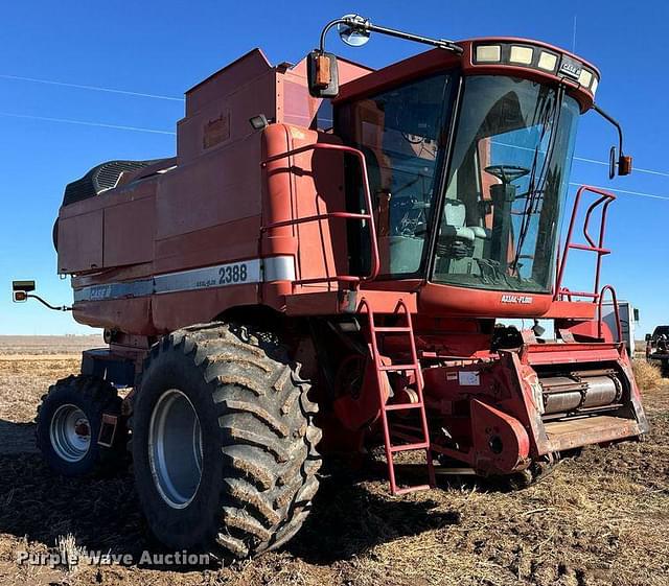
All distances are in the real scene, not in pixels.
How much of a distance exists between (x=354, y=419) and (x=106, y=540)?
6.12 feet

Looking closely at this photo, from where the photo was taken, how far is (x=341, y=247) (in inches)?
203

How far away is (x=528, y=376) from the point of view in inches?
165

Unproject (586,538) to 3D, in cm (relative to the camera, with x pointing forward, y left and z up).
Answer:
(433, -162, -157)

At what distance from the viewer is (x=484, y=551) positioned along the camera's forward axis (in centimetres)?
409

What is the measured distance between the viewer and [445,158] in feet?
15.1

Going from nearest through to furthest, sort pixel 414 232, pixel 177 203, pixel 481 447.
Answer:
pixel 481 447, pixel 414 232, pixel 177 203

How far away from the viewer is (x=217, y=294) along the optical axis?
17.5 ft

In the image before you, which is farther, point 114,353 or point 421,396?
point 114,353

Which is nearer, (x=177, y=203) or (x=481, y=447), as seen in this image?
(x=481, y=447)

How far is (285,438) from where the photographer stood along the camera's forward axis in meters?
3.88

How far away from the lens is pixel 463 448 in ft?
14.5

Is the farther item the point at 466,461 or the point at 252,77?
the point at 252,77

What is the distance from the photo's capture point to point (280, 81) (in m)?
5.27

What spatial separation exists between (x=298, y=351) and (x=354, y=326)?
1.81 ft

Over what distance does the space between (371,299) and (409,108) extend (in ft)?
4.86

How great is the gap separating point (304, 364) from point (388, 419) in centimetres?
75

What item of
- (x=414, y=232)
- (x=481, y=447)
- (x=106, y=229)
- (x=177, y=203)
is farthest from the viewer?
(x=106, y=229)

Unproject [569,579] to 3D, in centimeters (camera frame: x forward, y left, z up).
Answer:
(369, -128, -156)

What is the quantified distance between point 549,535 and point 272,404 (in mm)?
2007

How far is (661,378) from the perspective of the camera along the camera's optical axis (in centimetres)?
1780

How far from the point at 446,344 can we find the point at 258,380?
1782 millimetres

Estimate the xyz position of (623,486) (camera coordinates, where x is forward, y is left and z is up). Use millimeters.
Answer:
(5609, -2397, -1604)
